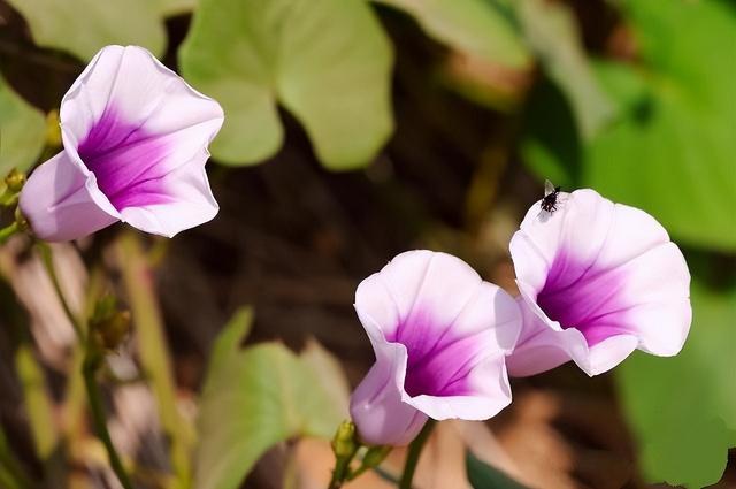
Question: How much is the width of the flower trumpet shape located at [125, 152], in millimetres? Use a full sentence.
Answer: Side to side, the width of the flower trumpet shape located at [125, 152] is about 51 millimetres.

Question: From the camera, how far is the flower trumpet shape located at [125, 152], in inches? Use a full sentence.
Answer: Measured from the camera, the flower trumpet shape located at [125, 152] is 18.8 inches away.

